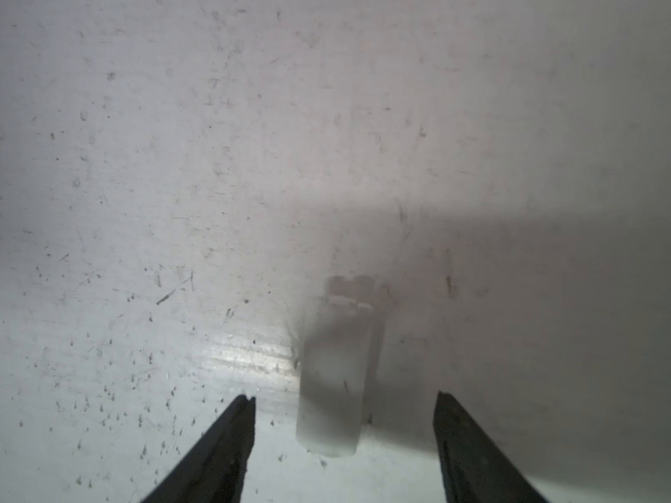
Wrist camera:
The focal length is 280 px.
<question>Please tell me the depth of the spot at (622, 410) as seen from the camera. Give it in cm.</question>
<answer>The depth is 9.3 cm.</answer>
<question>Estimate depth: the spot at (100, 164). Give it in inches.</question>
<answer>5.2 in, roughly.</answer>
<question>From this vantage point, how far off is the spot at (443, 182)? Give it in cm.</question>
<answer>About 10.1 cm.</answer>
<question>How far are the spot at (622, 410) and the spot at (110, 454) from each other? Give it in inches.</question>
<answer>About 8.5 in apart.</answer>
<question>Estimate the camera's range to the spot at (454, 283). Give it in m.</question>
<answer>It's 0.103 m away.</answer>
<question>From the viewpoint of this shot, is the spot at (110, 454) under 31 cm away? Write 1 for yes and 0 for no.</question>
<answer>1</answer>
